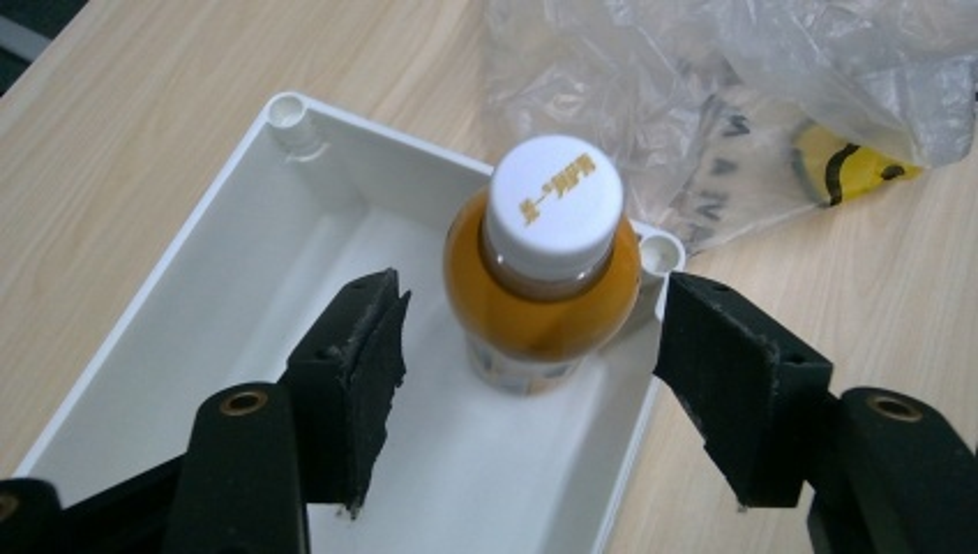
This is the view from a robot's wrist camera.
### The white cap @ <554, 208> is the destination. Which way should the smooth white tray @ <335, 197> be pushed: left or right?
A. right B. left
A

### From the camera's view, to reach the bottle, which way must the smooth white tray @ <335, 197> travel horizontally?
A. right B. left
A

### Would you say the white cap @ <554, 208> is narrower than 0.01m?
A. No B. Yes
A

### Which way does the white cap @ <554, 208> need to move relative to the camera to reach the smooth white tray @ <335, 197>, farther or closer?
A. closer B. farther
B

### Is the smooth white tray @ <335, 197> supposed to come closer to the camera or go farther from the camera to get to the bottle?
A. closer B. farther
A

